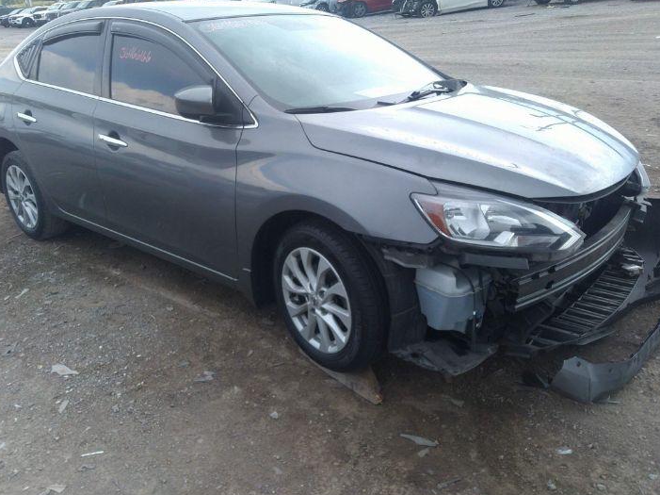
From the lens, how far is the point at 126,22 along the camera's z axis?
4.14 meters

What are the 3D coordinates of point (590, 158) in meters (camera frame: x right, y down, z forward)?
(1.26, -0.43, 3.18)

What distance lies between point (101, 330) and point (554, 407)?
2.62 metres

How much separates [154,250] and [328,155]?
1579 millimetres

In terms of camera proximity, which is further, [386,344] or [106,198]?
[106,198]

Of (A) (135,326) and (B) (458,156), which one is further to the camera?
(A) (135,326)

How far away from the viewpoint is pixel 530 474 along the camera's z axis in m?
2.70

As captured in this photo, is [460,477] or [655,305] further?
[655,305]

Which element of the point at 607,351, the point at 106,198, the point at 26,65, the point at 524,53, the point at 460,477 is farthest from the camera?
the point at 524,53

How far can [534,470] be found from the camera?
2.71 m

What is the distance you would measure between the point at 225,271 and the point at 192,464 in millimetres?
1176

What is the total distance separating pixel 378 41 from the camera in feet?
14.9

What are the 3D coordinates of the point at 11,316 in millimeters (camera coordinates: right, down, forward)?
(-2069, 447, 4184)

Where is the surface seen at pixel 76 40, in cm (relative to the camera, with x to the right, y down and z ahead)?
(-179, -146, 454)

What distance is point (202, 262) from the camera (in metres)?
3.80

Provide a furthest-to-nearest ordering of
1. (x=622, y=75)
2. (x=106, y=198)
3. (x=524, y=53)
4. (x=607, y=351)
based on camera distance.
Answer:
(x=524, y=53) → (x=622, y=75) → (x=106, y=198) → (x=607, y=351)

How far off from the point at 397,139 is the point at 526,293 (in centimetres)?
91

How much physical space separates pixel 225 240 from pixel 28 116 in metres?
2.26

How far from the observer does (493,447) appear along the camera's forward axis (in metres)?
2.86

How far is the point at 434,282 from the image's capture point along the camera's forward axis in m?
2.80

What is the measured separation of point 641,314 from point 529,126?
1.32 meters

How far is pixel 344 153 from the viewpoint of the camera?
120 inches

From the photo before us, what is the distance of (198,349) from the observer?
3.71m
